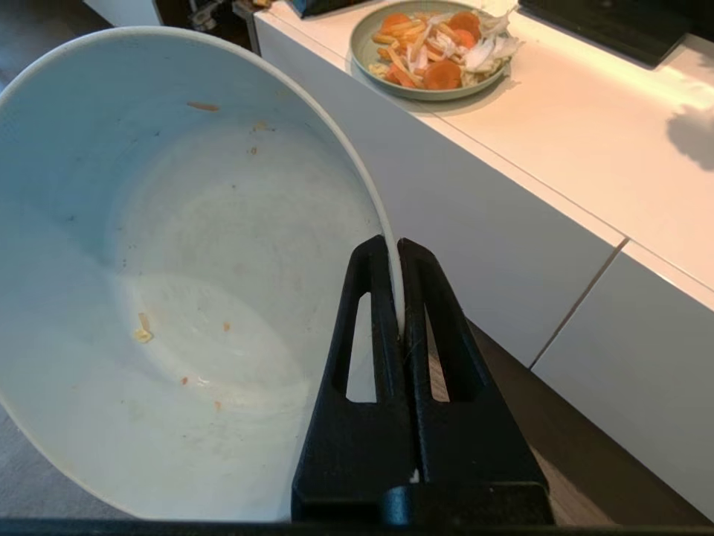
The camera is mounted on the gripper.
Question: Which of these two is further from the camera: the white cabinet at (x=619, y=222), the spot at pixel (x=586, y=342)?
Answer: the spot at pixel (x=586, y=342)

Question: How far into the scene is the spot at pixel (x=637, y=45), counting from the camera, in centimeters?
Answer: 58.9 centimeters

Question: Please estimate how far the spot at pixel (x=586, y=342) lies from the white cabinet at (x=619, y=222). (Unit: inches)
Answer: 6.3 inches

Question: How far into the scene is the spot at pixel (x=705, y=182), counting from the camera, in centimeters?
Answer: 48.5 centimeters

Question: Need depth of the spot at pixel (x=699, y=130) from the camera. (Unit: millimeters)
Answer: 527 millimeters

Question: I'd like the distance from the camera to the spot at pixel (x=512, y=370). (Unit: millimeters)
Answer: 798 millimeters

